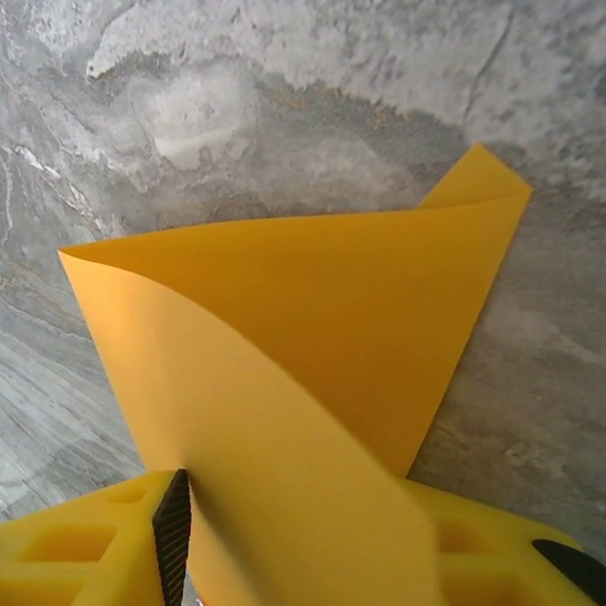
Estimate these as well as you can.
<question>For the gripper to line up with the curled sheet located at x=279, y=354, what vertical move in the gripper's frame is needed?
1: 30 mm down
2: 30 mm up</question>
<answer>2</answer>
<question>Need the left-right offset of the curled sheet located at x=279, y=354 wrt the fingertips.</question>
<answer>4 mm right.</answer>
